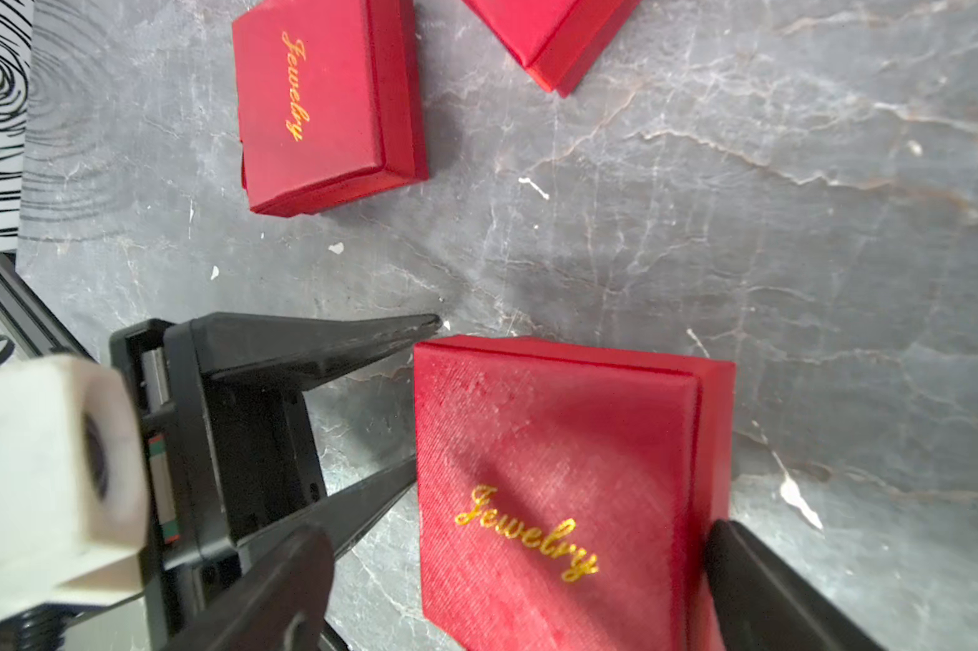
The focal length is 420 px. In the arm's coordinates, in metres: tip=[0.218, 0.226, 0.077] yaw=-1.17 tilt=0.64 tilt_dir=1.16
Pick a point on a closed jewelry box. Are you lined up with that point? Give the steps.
Closed jewelry box: at (553, 482)
Where the gripper would land if lowered vertically: (540, 521)
Error right in the image ≈ 0.004 m
Error up in the image ≈ 0.010 m
Image right, in the arm's axes = (cos(yaw), sin(yaw)) = (cos(-1.17), sin(-1.17)) = (0.390, -0.921)
Image up, in the arm's axes = (-sin(yaw), cos(yaw)) = (0.921, 0.390)
Move = error right × image right + error up × image up = 0.004 × (0.390, -0.921) + 0.010 × (0.921, 0.390) = (0.011, 0.000) m
New position = tip + move = (0.218, 0.226) + (0.011, 0.000) = (0.229, 0.226) m
Distance to move = √(0.011² + 0.000²) = 0.011 m
Lined up (within 0.02 m)? 0.011 < 0.02, so yes
